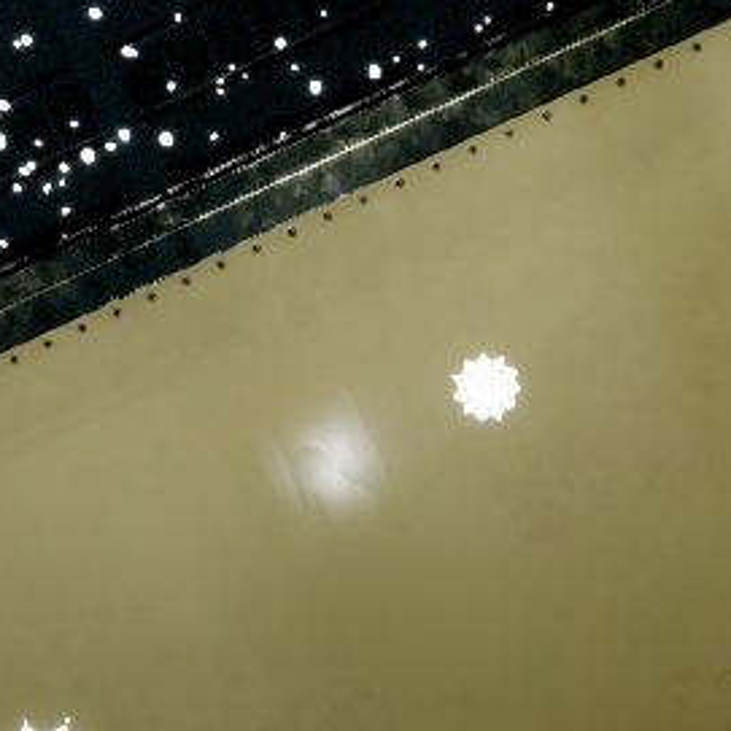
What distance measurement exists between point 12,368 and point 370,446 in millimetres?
1157

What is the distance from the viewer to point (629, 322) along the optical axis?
2.75 m

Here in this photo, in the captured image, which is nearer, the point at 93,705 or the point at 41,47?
the point at 93,705

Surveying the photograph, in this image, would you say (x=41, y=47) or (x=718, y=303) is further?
(x=41, y=47)

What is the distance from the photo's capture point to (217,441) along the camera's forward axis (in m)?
2.80

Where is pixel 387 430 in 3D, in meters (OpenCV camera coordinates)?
(0.08, 0.22, 2.78)

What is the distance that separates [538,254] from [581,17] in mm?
696

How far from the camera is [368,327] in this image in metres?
2.78

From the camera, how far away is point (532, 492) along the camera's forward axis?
2.77 metres

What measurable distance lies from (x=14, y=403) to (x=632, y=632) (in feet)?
7.07

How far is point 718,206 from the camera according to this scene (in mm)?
2735

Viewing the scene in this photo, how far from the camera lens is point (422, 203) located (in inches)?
109

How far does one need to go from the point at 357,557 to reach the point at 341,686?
0.46 m

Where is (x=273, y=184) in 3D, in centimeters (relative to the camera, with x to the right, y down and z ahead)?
(-27, -52, 276)

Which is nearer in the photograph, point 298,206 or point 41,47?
point 298,206

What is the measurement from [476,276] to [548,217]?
0.93 ft

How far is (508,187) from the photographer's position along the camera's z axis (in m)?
2.75

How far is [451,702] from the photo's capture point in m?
2.80

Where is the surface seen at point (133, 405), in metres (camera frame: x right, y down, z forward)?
(-0.73, 0.15, 2.81)

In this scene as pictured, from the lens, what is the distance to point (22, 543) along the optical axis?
283cm

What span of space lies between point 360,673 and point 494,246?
146 centimetres
